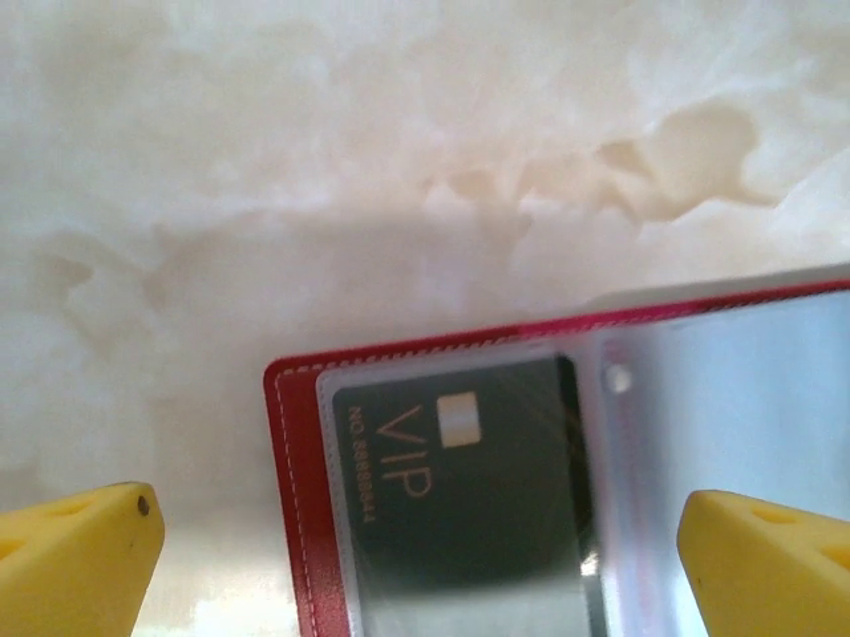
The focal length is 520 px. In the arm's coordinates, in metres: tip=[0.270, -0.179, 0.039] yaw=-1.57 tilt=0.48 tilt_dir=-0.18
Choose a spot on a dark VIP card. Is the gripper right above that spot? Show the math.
Dark VIP card: pixel (465, 465)
Spot straight below the gripper: (411, 480)
Gap right in the image ≈ 0.012 m
Gap up in the image ≈ 0.004 m
Image right, in the arm's axes = (cos(yaw), sin(yaw)) = (cos(-1.57), sin(-1.57)) = (0.001, -1.000)
Image up, in the arm's axes = (-sin(yaw), cos(yaw)) = (1.000, 0.001)
Move = gap right × image right + gap up × image up = 0.012 × (0.001, -1.000) + 0.004 × (1.000, 0.001) = (0.004, -0.012) m
New position = tip + move = (0.270, -0.179) + (0.004, -0.012) = (0.274, -0.191) m
Length of the move = √(0.004² + (-0.012)²) = 0.013 m
Lined up (within 0.02 m)? 0.013 < 0.02, so yes
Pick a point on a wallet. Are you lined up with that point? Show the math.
Wallet: pixel (492, 481)
Spot straight below the gripper: (411, 480)
Gap right in the image ≈ 0.018 m
Gap up in the image ≈ 0.000 m
Image right, in the arm's axes = (cos(yaw), sin(yaw)) = (cos(-1.57), sin(-1.57)) = (0.001, -1.000)
Image up, in the arm's axes = (-sin(yaw), cos(yaw)) = (1.000, 0.001)
Move = gap right × image right + gap up × image up = 0.018 × (0.001, -1.000) + 0.000 × (1.000, 0.001) = (0.000, -0.018) m
New position = tip + move = (0.270, -0.179) + (0.000, -0.018) = (0.270, -0.197) m
Length of the move = √(0.000² + (-0.018)²) = 0.018 m
Lined up (within 0.02 m)? 0.018 < 0.02, so yes
